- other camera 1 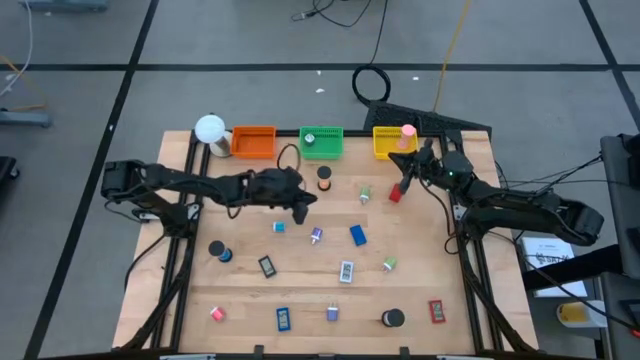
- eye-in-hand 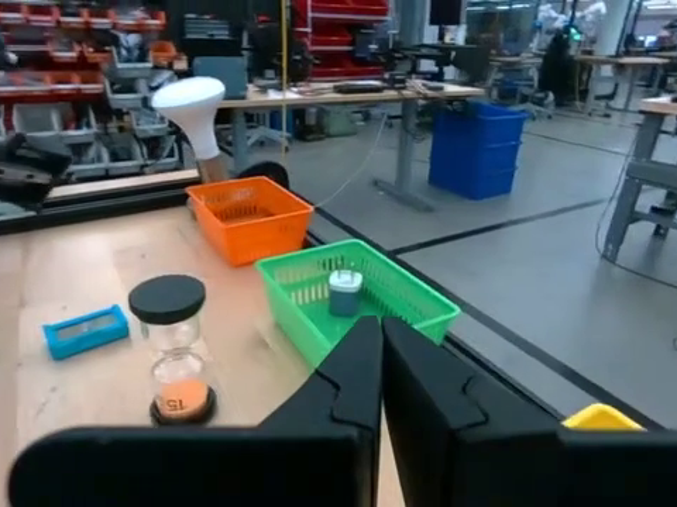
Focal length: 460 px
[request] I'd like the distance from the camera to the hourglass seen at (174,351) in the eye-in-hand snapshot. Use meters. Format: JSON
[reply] {"answer_m": 0.31}
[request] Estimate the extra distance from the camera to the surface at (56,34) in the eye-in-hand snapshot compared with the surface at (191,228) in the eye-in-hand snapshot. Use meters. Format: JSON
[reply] {"answer_m": 1.39}
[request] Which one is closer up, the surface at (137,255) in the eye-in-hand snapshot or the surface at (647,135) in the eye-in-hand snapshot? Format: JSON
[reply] {"answer": "surface at (137,255) in the eye-in-hand snapshot"}
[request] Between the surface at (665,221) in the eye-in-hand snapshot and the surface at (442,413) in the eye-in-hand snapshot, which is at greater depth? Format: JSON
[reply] {"answer": "surface at (665,221) in the eye-in-hand snapshot"}
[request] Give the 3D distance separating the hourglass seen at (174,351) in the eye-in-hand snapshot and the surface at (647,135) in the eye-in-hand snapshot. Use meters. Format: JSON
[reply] {"answer_m": 2.84}
